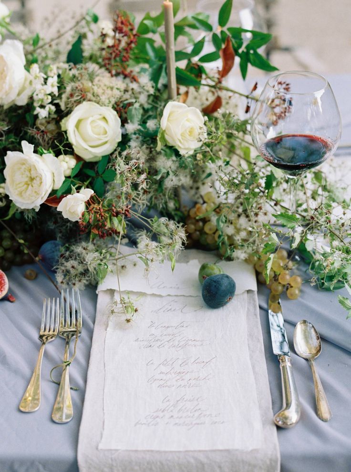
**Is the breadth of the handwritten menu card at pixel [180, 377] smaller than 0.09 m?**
no

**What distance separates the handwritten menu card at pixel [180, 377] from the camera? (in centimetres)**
86.0 cm

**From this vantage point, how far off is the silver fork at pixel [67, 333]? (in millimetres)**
924 mm

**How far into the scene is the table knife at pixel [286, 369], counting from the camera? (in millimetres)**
857 mm

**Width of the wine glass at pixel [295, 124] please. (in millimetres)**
116 mm

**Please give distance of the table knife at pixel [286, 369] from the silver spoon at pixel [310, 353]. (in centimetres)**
4.5 cm

